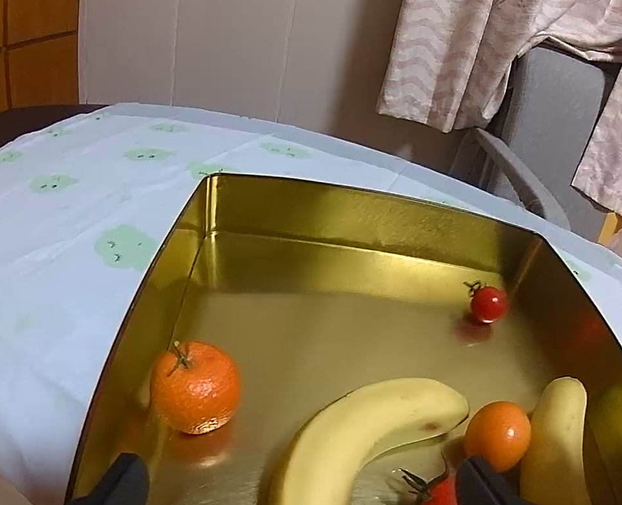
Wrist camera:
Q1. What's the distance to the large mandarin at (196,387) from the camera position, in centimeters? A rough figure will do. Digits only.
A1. 14

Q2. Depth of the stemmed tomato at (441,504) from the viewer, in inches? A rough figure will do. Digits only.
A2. 5

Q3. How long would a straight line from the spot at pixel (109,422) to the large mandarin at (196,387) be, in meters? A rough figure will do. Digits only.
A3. 0.04

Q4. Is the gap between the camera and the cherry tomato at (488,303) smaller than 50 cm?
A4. Yes

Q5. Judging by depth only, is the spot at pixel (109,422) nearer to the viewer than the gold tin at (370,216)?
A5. Yes

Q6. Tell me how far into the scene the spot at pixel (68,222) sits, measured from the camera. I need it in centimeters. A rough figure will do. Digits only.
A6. 30

